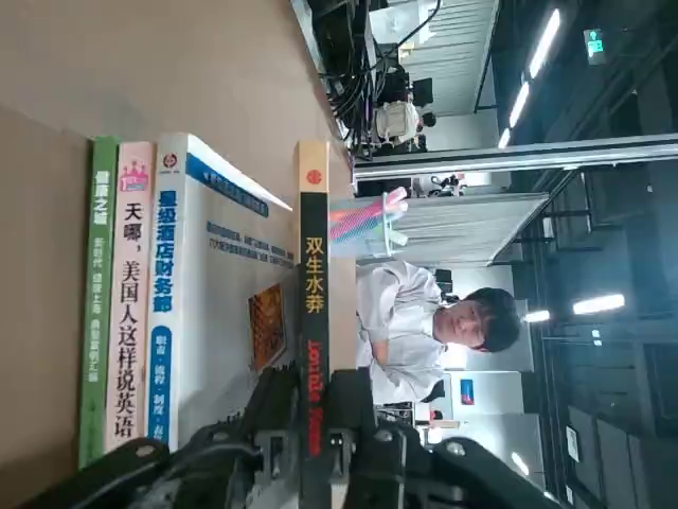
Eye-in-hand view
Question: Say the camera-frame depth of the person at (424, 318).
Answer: Depth: 4.4 feet.

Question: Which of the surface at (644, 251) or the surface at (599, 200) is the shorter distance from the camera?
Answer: Closer: the surface at (644, 251)

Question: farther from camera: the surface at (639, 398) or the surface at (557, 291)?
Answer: I'd go with the surface at (557, 291).

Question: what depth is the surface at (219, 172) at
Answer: Close to 0.6 feet.

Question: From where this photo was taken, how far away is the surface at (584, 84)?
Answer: 14.6 feet from the camera.

